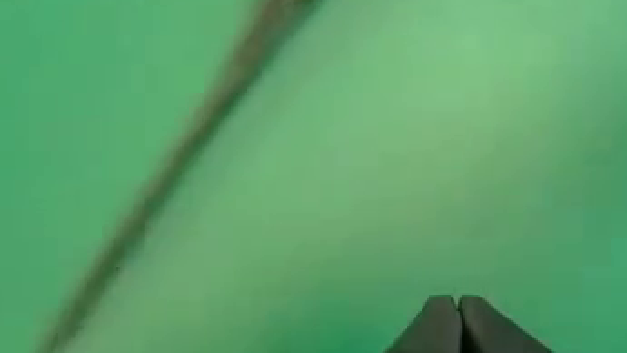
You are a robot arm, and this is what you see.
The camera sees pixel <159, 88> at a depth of 16.8cm.
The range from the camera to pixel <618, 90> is 17.9cm.
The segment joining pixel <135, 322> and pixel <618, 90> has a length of 15.8cm.
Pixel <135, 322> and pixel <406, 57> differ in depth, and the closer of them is pixel <135, 322>.
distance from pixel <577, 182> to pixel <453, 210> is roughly 4.1cm
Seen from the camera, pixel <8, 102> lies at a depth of 16.3cm.
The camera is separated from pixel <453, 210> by 16.6cm.
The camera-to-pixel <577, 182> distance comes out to 17.1cm.
